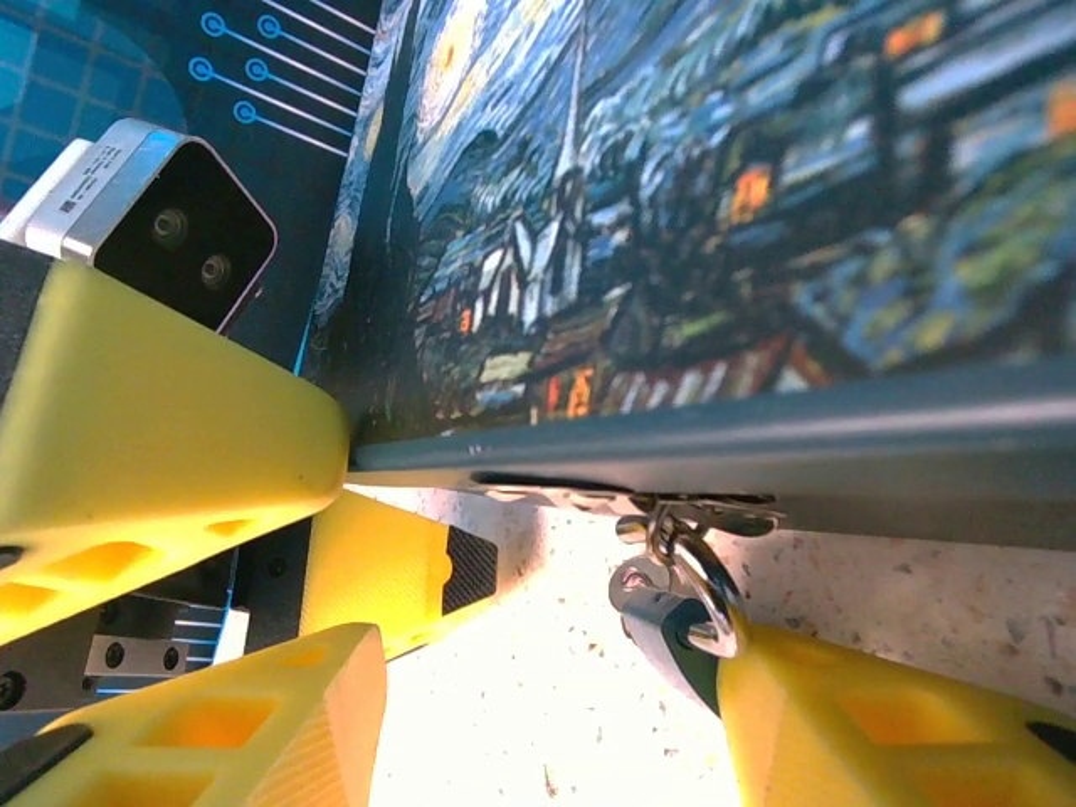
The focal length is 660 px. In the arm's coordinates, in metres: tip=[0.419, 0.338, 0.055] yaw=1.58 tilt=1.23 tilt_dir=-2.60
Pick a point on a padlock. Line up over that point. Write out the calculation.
Padlock: pixel (658, 627)
Spot straight below the gripper: (656, 664)
Error right in the image ≈ 0.005 m
Error up in the image ≈ 0.005 m
Image right, in the arm's axes = (cos(yaw), sin(yaw)) = (cos(1.58), sin(1.58)) = (-0.009, 1.000)
Image up, in the arm's axes = (-sin(yaw), cos(yaw)) = (-1.000, -0.009)
Move = error right * image right + error up * image up = 0.005 * (-0.009, 1.000) + 0.005 * (-1.000, -0.009) = (-0.005, 0.005) m
New position = tip + move = (0.419, 0.338) + (-0.005, 0.005) = (0.414, 0.343) m
Length of the move = sqrt((-0.005)^2 + 0.005^2) = 0.007 m
Already lined up (within 0.02 m)? 0.007 < 0.02, so yes
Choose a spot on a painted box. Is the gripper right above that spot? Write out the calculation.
Painted box: pixel (706, 187)
Spot straight below the gripper: (656, 664)
Error right in the image ≈ 0.063 m
Error up in the image ≈ 0.017 m
Image right, in the arm's axes = (cos(yaw), sin(yaw)) = (cos(1.58), sin(1.58)) = (-0.009, 1.000)
Image up, in the arm's axes = (-sin(yaw), cos(yaw)) = (-1.000, -0.009)
Move = error right * image right + error up * image up = 0.063 * (-0.009, 1.000) + 0.017 * (-1.000, -0.009) = (-0.018, 0.063) m
New position = tip + move = (0.419, 0.338) + (-0.018, 0.063) = (0.401, 0.401) m
Length of the move = sqrt((-0.018)^2 + 0.063^2) = 0.066 m
Lined up (within 0.02 m)? 0.066 >= 0.02, so no
